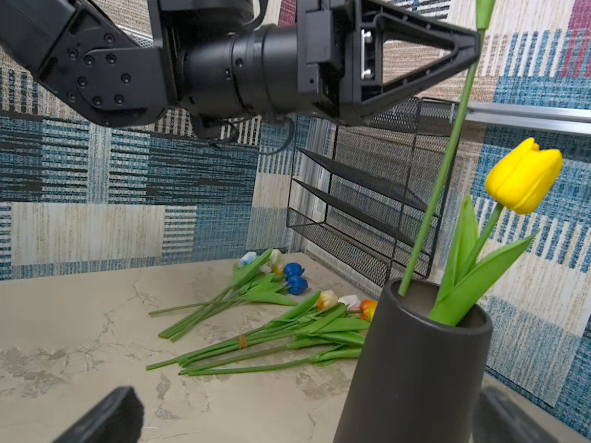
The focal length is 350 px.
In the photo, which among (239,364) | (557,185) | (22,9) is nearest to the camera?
(22,9)

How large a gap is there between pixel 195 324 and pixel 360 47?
461mm

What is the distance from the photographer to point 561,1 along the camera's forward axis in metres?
0.485

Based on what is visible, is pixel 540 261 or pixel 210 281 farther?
pixel 210 281

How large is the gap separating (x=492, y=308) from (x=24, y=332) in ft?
2.302

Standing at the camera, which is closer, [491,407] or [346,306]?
[491,407]

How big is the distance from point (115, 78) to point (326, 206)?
686mm

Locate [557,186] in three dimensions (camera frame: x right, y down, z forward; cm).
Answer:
(39.8, -5.0, 50.9)

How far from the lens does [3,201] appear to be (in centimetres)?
60.3

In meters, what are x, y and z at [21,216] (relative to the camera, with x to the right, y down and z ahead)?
(-0.479, -0.008, 0.624)

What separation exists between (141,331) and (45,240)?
0.988ft

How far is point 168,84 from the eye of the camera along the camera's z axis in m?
0.236

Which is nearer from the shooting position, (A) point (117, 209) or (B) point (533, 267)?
(B) point (533, 267)

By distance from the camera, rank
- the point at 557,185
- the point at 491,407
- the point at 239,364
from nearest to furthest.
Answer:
the point at 491,407
the point at 239,364
the point at 557,185

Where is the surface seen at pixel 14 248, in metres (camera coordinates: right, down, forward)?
(-0.497, 0.044, 0.630)

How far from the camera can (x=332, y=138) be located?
85.6 cm

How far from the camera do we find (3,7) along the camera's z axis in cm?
21.8

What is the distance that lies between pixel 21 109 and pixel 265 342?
536 mm

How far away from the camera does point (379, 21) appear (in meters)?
0.209

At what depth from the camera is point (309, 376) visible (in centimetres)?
47.5

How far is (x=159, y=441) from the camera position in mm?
352

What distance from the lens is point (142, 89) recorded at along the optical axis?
0.750 feet

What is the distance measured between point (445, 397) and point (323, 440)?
0.223 m
